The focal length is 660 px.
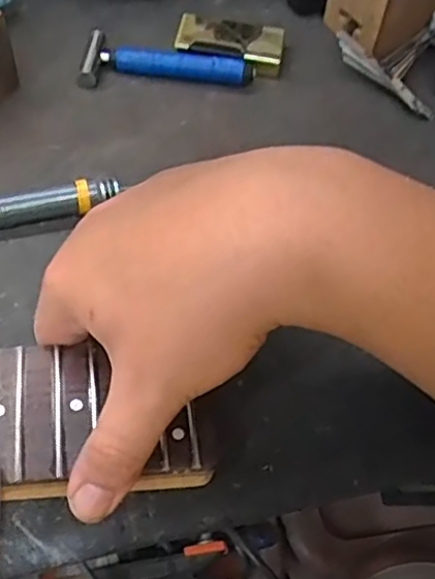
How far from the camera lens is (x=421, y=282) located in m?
0.227

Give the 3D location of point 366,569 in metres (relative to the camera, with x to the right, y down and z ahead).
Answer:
(0.142, 0.267, 0.619)

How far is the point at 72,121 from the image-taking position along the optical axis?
0.407 meters

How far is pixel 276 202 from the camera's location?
8.89 inches

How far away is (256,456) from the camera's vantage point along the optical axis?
0.989ft

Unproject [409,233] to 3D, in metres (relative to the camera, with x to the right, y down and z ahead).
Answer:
(0.064, -0.018, 0.226)

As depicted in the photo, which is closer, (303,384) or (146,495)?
(146,495)

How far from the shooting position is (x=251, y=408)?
1.022 ft

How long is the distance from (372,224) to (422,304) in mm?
33

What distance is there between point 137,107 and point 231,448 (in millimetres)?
227

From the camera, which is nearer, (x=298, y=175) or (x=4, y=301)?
(x=298, y=175)

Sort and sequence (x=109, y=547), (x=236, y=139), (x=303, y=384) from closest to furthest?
(x=109, y=547) → (x=303, y=384) → (x=236, y=139)

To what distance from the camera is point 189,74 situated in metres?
0.429

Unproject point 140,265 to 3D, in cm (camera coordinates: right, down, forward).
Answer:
(-2.8, -0.8, 23.9)

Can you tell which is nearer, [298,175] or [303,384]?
[298,175]

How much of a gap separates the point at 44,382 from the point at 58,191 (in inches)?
4.70

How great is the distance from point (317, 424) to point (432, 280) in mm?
109

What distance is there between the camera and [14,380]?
28.1 cm

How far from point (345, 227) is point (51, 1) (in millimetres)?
342

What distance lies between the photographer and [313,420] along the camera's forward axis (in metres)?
0.311

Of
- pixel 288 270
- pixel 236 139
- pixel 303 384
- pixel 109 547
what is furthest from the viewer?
pixel 236 139

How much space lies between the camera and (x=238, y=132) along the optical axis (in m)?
0.419

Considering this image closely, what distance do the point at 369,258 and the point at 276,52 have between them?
0.837 ft
